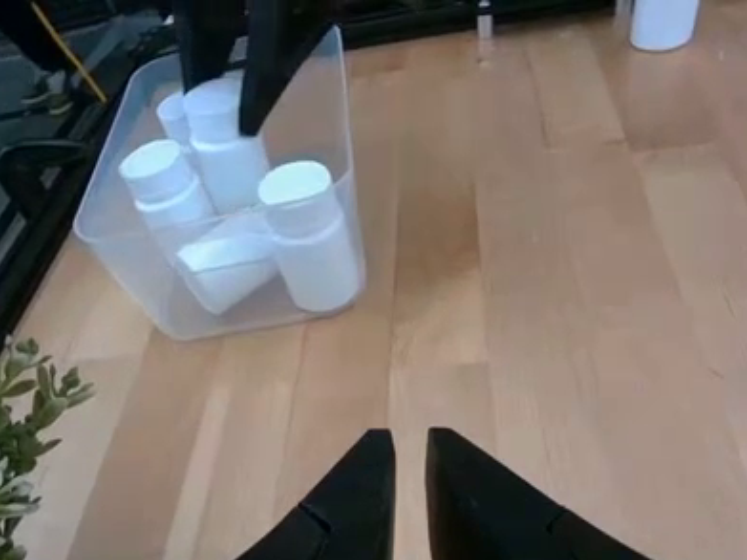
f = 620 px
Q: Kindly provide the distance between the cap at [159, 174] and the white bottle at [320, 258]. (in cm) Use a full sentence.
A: The actual distance between the cap at [159, 174] and the white bottle at [320, 258] is close to 10.2 cm.
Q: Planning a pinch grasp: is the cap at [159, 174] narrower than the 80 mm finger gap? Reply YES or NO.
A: YES.
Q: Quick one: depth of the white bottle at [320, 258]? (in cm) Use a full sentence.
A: The distance from the camera to the white bottle at [320, 258] is 30.9 cm.
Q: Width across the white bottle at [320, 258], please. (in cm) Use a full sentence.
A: Width-wise, the white bottle at [320, 258] comes in at 3.9 cm.
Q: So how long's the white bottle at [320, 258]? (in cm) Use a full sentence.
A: The physical length of the white bottle at [320, 258] comes to roughly 7.9 cm.
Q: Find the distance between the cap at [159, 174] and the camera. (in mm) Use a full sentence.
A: The camera is separated from the cap at [159, 174] by 331 mm.
